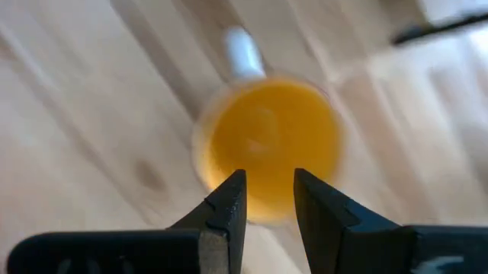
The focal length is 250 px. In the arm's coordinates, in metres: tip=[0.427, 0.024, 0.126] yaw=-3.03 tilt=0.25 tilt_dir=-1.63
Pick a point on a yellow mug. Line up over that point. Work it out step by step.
Yellow mug: at (268, 130)
Where the gripper would land: (263, 161)
Error right in the picture: about 0.003 m
Error up in the picture: about 0.019 m
Picture right, in the arm's axes = (cos(yaw), sin(yaw)) = (cos(-3.03), sin(-3.03)) = (-0.994, -0.111)
Picture up, in the arm's axes = (-sin(yaw), cos(yaw)) = (0.111, -0.994)
Move = error right * picture right + error up * picture up = 0.003 * (-0.994, -0.111) + 0.019 * (0.111, -0.994) = (-0.001, -0.019) m
Goal = tip + move = (0.427, 0.024) + (-0.001, -0.019) = (0.426, 0.005) m
Length of the move = sqrt((-0.001)^2 + (-0.019)^2) = 0.019 m
Already lined up (within 0.02 m)? 0.019 < 0.02, so yes
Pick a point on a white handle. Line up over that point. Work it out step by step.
White handle: at (242, 52)
Where the gripper would land: (263, 161)
Error right in the picture: about -0.011 m
Error up in the picture: about 0.084 m
Picture right, in the arm's axes = (cos(yaw), sin(yaw)) = (cos(-3.03), sin(-3.03)) = (-0.994, -0.111)
Picture up, in the arm's axes = (-sin(yaw), cos(yaw)) = (0.111, -0.994)
Move = error right * picture right + error up * picture up = -0.011 * (-0.994, -0.111) + 0.084 * (0.111, -0.994) = (0.020, -0.082) m
Goal = tip + move = (0.427, 0.024) + (0.020, -0.082) = (0.447, -0.058) m
Length of the move = sqrt(0.020^2 + (-0.082)^2) = 0.084 m
Already lined up (within 0.02 m)? 0.084 >= 0.02, so no
